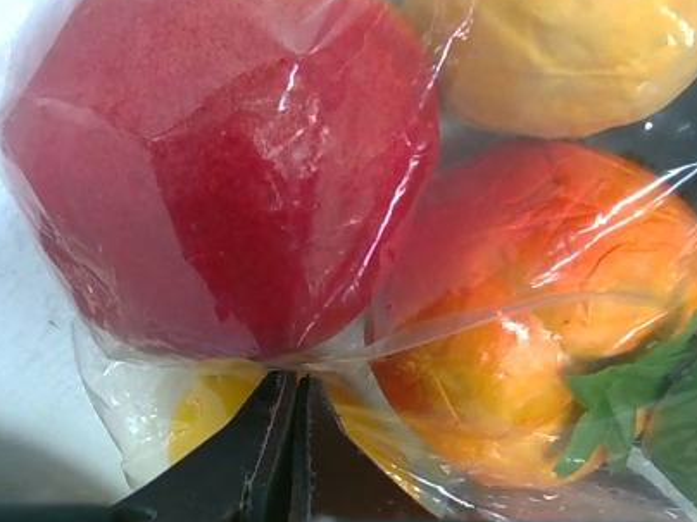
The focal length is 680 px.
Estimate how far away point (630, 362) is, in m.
0.132
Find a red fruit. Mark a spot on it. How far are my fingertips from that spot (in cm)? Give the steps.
Where the fingertips would meet: pixel (296, 392), depth: about 14.9 cm
Red fruit: pixel (221, 133), depth: about 9.9 cm
Forward = object depth - fingertip depth = 9.9 - 14.9 = -5.0 cm
Right of the fingertips: about -0.9 cm
Down from the fingertips: about -4.4 cm
Total distance = sqrt(forward^2 + right^2 + down^2) = sqrt((-5.0)^2 + (-0.9)^2 + (-4.4)^2) = 6.7 cm
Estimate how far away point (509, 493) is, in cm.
14.8
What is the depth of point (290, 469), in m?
0.109
